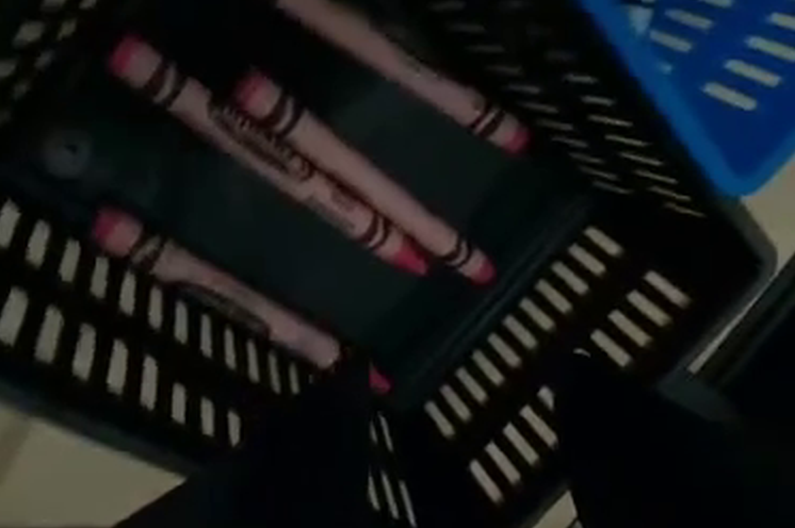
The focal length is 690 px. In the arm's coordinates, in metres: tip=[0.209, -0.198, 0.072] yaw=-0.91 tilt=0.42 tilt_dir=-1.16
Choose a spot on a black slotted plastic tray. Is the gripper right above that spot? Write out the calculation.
Black slotted plastic tray: at (359, 256)
Spot straight below the gripper: (333, 223)
Gap right in the picture ≈ 0.007 m
Gap up in the picture ≈ -0.012 m
Picture right, in the arm's axes = (cos(yaw), sin(yaw)) = (cos(-0.91), sin(-0.91)) = (0.614, -0.790)
Picture up, in the arm's axes = (-sin(yaw), cos(yaw)) = (0.790, 0.614)
Move = gap right × picture right + gap up × picture up = 0.007 × (0.614, -0.790) + (-0.012) × (0.790, 0.614) = (-0.005, -0.013) m
Goal = tip + move = (0.209, -0.198) + (-0.005, -0.013) = (0.204, -0.211) m
Distance to move = √((-0.005)² + (-0.013)²) = 0.014 m
Lined up (within 0.02 m)? 0.014 < 0.02, so yes
